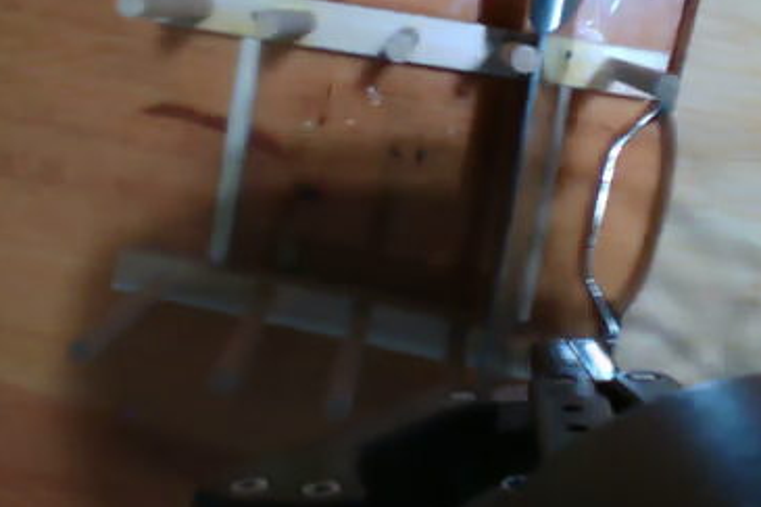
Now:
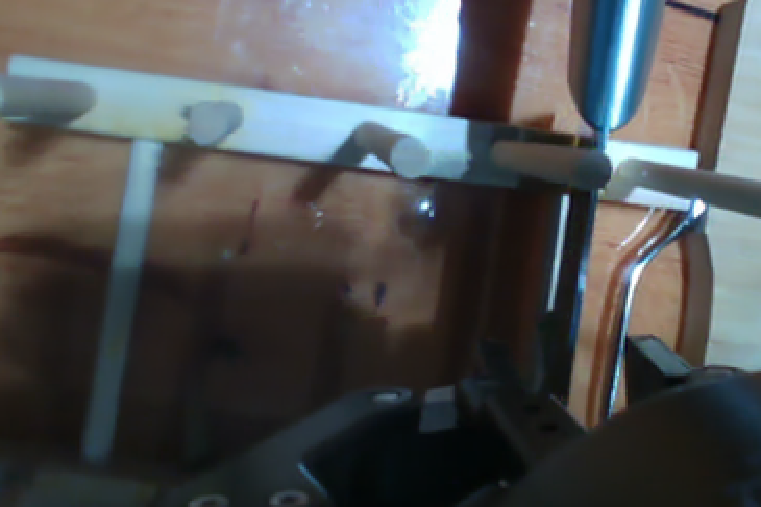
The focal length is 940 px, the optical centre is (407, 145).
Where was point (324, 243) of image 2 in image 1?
[379, 118]
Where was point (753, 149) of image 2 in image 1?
[717, 51]
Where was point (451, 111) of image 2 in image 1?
[477, 19]
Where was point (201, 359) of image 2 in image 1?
[291, 198]
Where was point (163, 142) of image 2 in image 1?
[261, 40]
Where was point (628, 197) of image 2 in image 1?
[608, 88]
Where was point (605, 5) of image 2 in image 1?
out of view
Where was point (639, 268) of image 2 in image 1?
[620, 143]
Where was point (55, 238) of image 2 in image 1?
[190, 107]
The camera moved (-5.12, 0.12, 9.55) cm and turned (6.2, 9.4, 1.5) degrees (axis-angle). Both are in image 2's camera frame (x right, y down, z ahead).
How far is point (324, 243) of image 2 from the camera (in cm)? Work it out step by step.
Same point in image 1: (379, 118)
Lens distortion: small
Corrected for the turn = (379, 118) rotated by (-6.2, -9.4, -1.5) degrees = (223, 223)
Disparity in x = 223 − 324 = -101 px
Pixels from centre = 223 − 407 = -184 px
Depth = (focal length × move right − pixels from centre × move ahead) / disparity = (940 × (-5.12) − (-184) × 9.55) / (-101) = (-4812.8 − (-1757.2)) / (-101) = -3055.6 / (-101) = 30.3 cm
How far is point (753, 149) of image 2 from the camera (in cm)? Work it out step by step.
Same point in image 1: (717, 51)
Lens distortion: small
Corrected for the turn = (717, 51) rotated by (-6.2, -9.4, -1.5) degrees = (551, 149)
Disparity in x = 551 − 753 = -202 px
Pixels from centre = 551 − 407 = 144 px
Depth = (focal length × move right − pixels from centre × move ahead) / disparity = (940 × (-5.12) − 144 × 9.55) / (-202) = (-4812.8 − 1375.2) / (-202) = -6188 / (-202) = 30.6 cm
